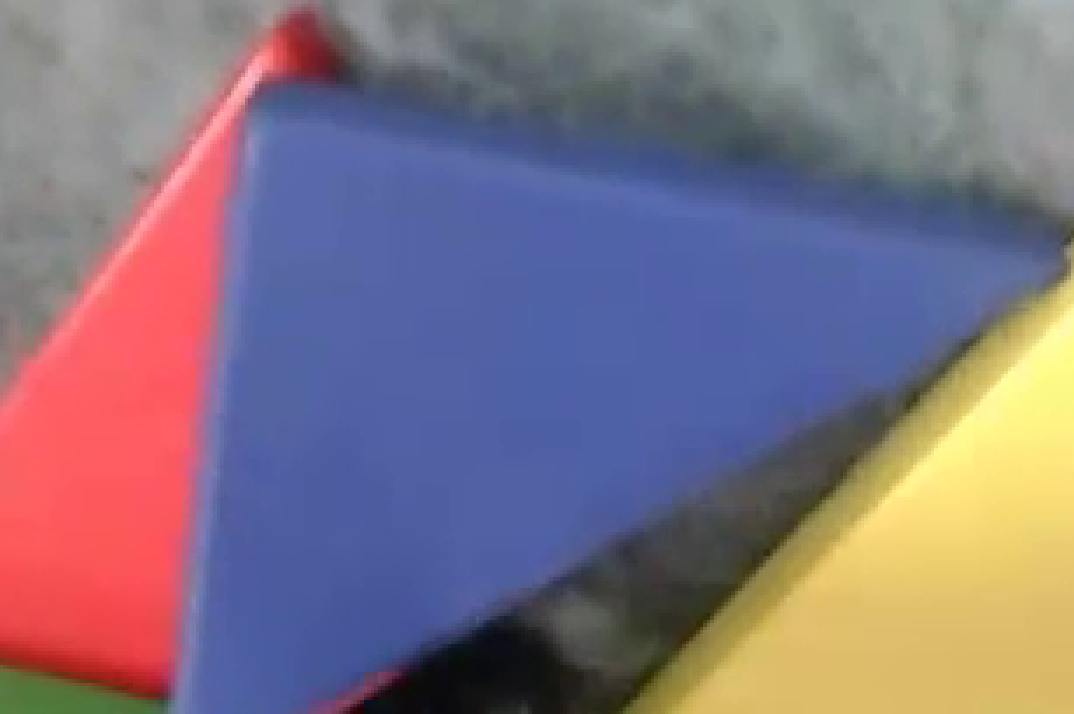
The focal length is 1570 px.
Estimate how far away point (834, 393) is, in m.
0.095
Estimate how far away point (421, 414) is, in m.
0.096
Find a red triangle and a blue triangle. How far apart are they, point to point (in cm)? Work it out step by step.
Red triangle: at (40, 558), depth ≈ 10.7 cm
Blue triangle: at (509, 334), depth ≈ 9.3 cm
Gap in the image plane ≈ 3.6 cm
Depth gap = 10.7 − 9.3 = 1.4 cm
Total distance = √(gap in the image plane² + depth gap²) = √(3.6² + 1.4²) = 3.9 cm
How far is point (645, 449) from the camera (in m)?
0.097
